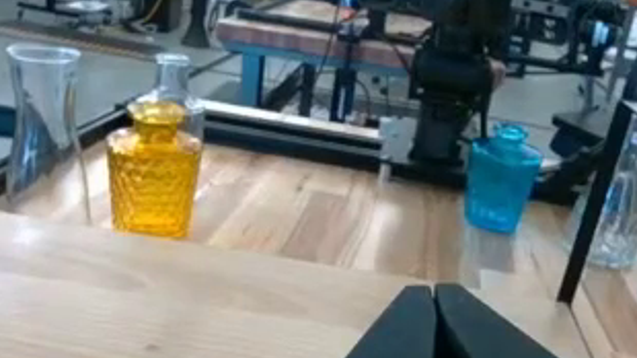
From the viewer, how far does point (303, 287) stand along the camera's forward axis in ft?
1.321

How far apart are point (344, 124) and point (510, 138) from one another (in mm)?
287

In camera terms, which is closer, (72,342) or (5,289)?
(72,342)

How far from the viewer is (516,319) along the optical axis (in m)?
0.481

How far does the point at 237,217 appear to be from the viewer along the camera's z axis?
60.7cm

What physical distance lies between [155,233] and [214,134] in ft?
0.943

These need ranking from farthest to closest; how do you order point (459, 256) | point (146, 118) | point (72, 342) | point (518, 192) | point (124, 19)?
point (124, 19)
point (518, 192)
point (459, 256)
point (146, 118)
point (72, 342)

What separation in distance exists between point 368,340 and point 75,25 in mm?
4815

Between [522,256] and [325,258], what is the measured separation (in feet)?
0.605

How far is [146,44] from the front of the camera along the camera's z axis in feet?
14.670

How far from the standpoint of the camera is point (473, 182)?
0.652m

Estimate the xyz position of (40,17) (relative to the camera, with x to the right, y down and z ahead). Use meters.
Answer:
(-1.797, -1.045, 4.521)

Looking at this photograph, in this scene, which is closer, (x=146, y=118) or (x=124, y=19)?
(x=146, y=118)

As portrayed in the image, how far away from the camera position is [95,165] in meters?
0.681

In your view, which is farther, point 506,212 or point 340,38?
point 340,38

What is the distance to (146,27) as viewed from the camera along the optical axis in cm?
456.7

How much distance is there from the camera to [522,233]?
0.644m

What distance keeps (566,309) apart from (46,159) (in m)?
0.399

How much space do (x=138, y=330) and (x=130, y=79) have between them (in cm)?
377.7

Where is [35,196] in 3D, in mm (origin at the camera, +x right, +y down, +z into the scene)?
(-195, 13, 479)

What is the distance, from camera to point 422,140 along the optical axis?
755 mm

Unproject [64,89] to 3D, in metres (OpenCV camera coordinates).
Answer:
(-0.174, -0.061, 0.479)

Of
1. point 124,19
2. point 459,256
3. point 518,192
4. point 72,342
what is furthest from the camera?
point 124,19
